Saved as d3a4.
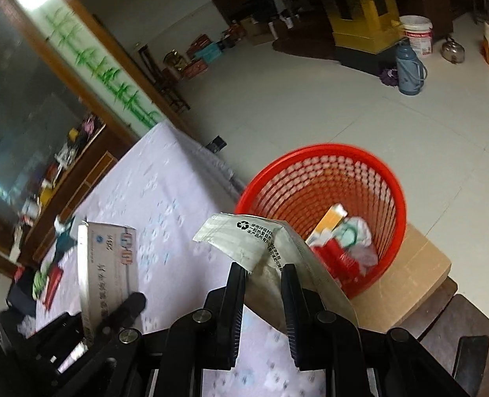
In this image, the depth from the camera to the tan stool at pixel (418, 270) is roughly 12 in.
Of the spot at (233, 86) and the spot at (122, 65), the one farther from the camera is the spot at (233, 86).
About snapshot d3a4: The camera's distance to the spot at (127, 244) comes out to 7 in.
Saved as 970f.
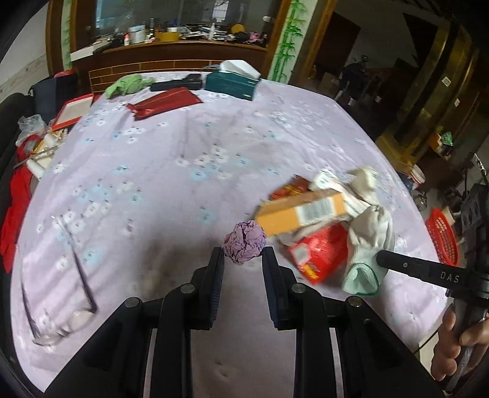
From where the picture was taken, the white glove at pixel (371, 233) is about 6 in away.
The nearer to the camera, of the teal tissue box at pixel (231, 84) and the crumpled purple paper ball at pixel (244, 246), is the crumpled purple paper ball.
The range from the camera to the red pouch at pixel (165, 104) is 14 in.
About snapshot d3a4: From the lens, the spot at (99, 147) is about 43 in away.
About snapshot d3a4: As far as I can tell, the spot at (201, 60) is 143 in from the camera.
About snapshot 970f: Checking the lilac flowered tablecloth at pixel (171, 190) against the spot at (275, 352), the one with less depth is the spot at (275, 352).
